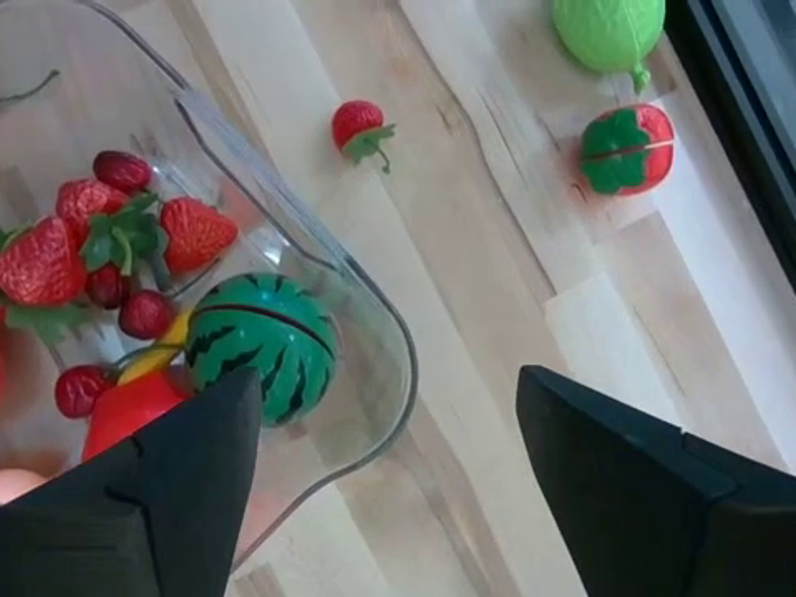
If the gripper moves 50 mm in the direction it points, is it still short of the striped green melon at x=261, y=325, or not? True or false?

true

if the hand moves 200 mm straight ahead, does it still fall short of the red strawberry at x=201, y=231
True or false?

false

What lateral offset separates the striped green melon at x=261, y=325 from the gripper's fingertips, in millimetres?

left 45 mm

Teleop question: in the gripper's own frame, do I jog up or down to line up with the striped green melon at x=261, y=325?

down

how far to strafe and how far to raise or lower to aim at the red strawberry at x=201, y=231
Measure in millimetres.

left 75 mm / up 1 mm

